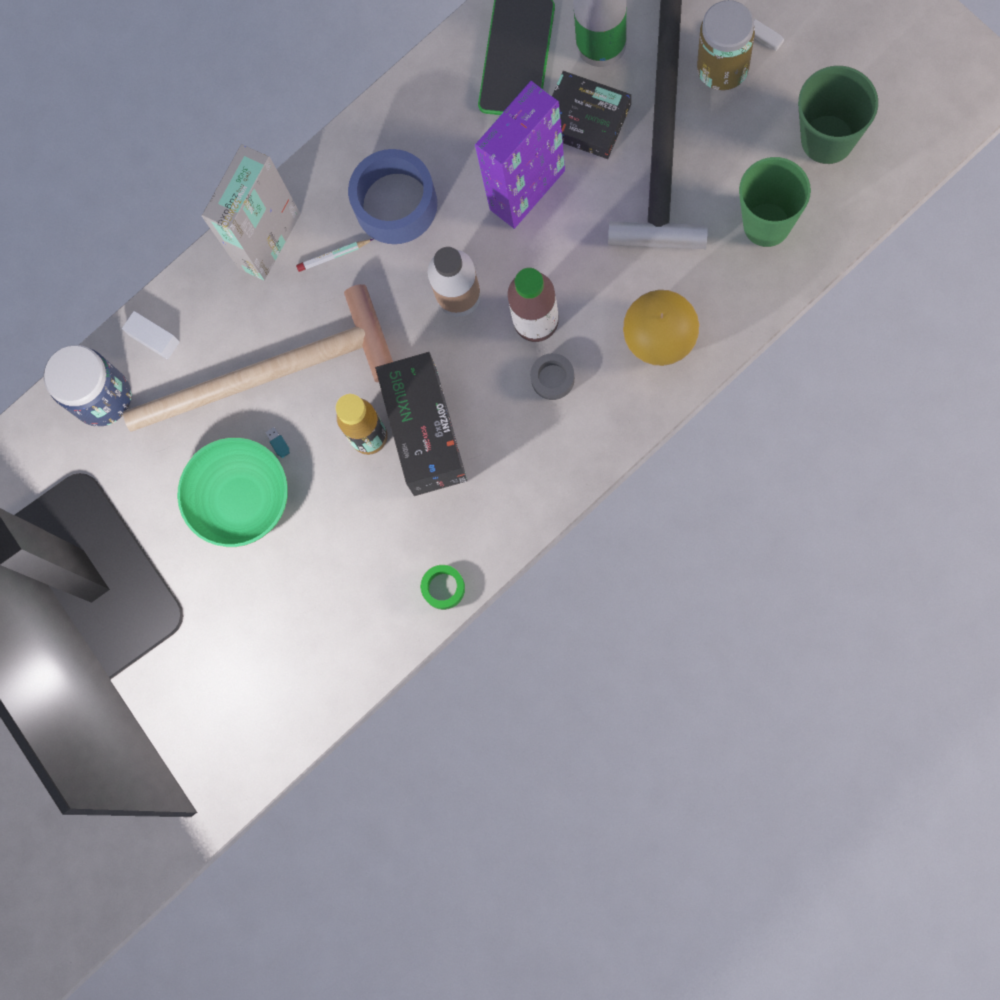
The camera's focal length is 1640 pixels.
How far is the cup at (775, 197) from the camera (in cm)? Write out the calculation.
True size ≈ 9.9 cm
Edges: (775, 157), (775, 245)
Size in the image = 245 - 157 = 88 px
Depth = focal length * true size / size in the image = 1640 * 9.9 / 88 = 184.5 cm
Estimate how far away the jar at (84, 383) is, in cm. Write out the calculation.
True size ≈ 10.3 cm
Edges: (50, 357), (122, 411)
Size in the image = sqrt((122 - 50)^2 + (411 - 357)^2) = 90 px
Depth = focal length * true size / size in the image = 1640 * 10.3 / 90 = 187.7 cm
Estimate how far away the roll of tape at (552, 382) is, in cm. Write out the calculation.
True size ≈ 5.2 cm
Edges: (552, 353), (552, 399)
Size in the image = 399 - 353 = 46 px
Depth = focal length * true size / size in the image = 1640 * 5.2 / 46 = 185.4 cm
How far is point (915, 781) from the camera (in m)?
2.564
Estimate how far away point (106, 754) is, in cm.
146.2
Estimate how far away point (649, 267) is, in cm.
185.6
